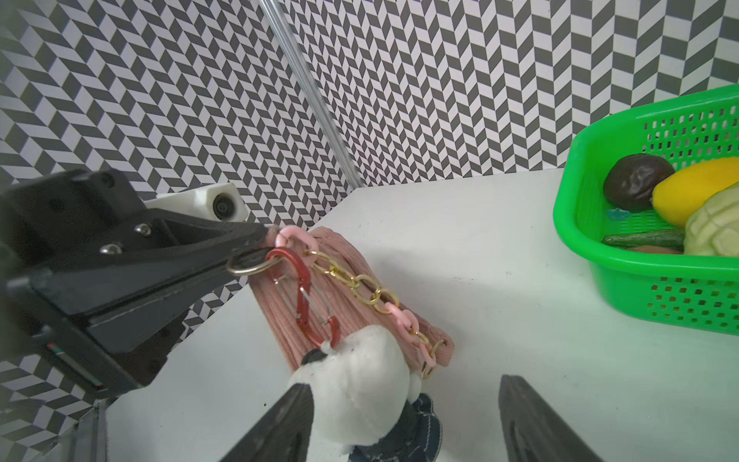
Tell me whether the basket at (671, 289) is left or right of the small reddish clasp at (288, 254) in the image.
Options: right | left
right

Assess: does a 2 cm forward motion of the gripper take the fingertips past the small reddish clasp at (288, 254)?
Options: No | Yes
No

